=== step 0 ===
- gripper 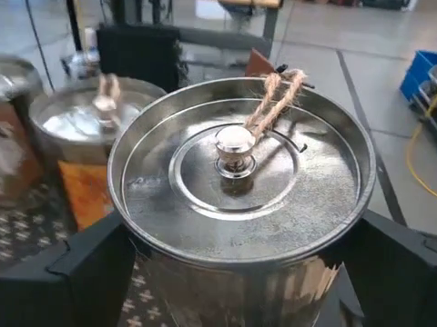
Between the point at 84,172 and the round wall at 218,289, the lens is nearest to the round wall at 218,289.
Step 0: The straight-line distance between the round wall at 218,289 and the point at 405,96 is 3.914m.
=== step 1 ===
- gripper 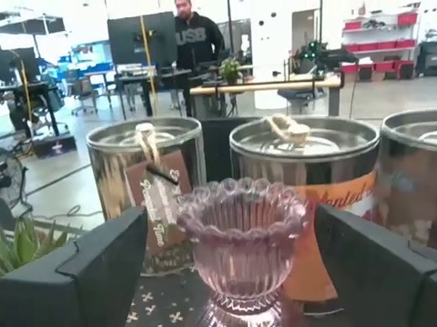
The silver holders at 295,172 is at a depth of 0.123m.
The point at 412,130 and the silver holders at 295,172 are 0.079m apart.
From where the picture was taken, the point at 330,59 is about 2.670m away.
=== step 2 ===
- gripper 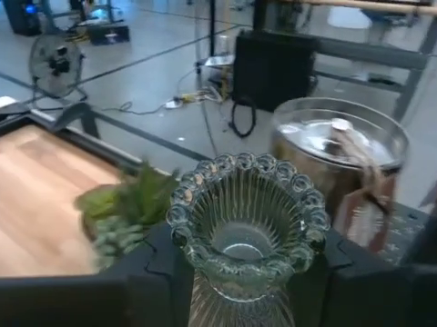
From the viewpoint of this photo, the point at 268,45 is 2.114m away.
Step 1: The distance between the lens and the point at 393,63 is 5.507m.
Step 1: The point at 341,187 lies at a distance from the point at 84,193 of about 2.930m.
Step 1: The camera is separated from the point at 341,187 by 0.125m.
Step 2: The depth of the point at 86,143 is 0.528m.
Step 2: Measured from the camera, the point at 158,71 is 3.177m away.
